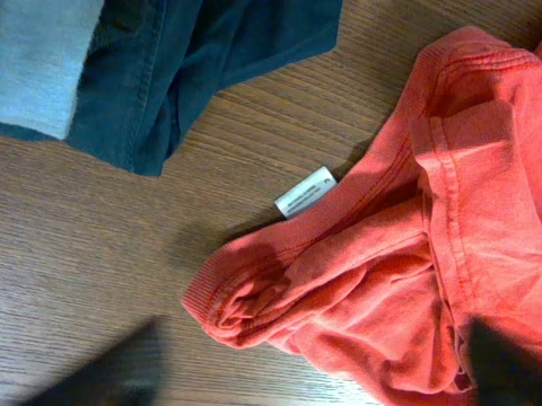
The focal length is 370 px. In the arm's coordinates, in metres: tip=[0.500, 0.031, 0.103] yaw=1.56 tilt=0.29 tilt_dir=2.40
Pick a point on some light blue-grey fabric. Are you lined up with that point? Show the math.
Light blue-grey fabric: pixel (20, 37)
Spot straight below the gripper: (278, 219)
Error right in the image ≈ -0.075 m
Error up in the image ≈ 0.075 m
Image right, in the arm's axes = (cos(yaw), sin(yaw)) = (cos(1.56), sin(1.56)) = (0.011, 1.000)
Image up, in the arm's axes = (-sin(yaw), cos(yaw)) = (-1.000, 0.011)
Move = error right × image right + error up × image up = -0.075 × (0.011, 1.000) + 0.075 × (-1.000, 0.011) = (-0.076, -0.074) m
Goal = tip + move = (0.500, 0.031) + (-0.076, -0.074) = (0.424, -0.043) m
Distance to move = √((-0.076)² + (-0.074)²) = 0.106 m
Lined up (within 0.02 m)? 0.106 ≥ 0.02, so no
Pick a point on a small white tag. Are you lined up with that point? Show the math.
Small white tag: pixel (307, 192)
Spot straight below the gripper: (278, 219)
Error right in the image ≈ 0.017 m
Error up in the image ≈ 0.014 m
Image right, in the arm's axes = (cos(yaw), sin(yaw)) = (cos(1.56), sin(1.56)) = (0.011, 1.000)
Image up, in the arm's axes = (-sin(yaw), cos(yaw)) = (-1.000, 0.011)
Move = error right × image right + error up × image up = 0.017 × (0.011, 1.000) + 0.014 × (-1.000, 0.011) = (-0.014, 0.017) m
Goal = tip + move = (0.500, 0.031) + (-0.014, 0.017) = (0.486, 0.048) m
Distance to move = √((-0.014)² + 0.017²) = 0.022 m
Lined up (within 0.02 m)? 0.022 ≥ 0.02, so no
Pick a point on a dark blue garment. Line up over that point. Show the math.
Dark blue garment: pixel (176, 49)
Spot straight below the gripper: (278, 219)
Error right in the image ≈ -0.040 m
Error up in the image ≈ 0.079 m
Image right, in the arm's axes = (cos(yaw), sin(yaw)) = (cos(1.56), sin(1.56)) = (0.011, 1.000)
Image up, in the arm's axes = (-sin(yaw), cos(yaw)) = (-1.000, 0.011)
Move = error right × image right + error up × image up = -0.040 × (0.011, 1.000) + 0.079 × (-1.000, 0.011) = (-0.079, -0.039) m
Goal = tip + move = (0.500, 0.031) + (-0.079, -0.039) = (0.421, -0.008) m
Distance to move = √((-0.079)² + (-0.039)²) = 0.088 m
Lined up before moving (within 0.02 m)? 0.088 ≥ 0.02, so no
